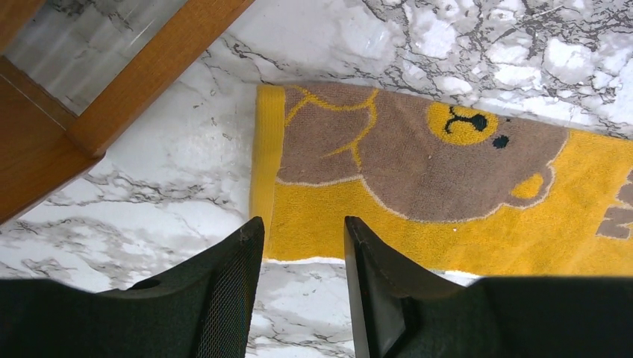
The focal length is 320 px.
From where this photo was taken, how far away is the mustard-yellow towel located at [493, 194]?
(A) 0.234 m (B) 0.161 m (C) 0.338 m (D) 0.111 m
Answer:
(A) 0.234 m
Which way, and how far, should the hand shift sideways to be centered on the mustard-yellow towel located at [493, 194]?
(A) left 0.134 m (B) right 0.134 m
Answer:
(B) right 0.134 m
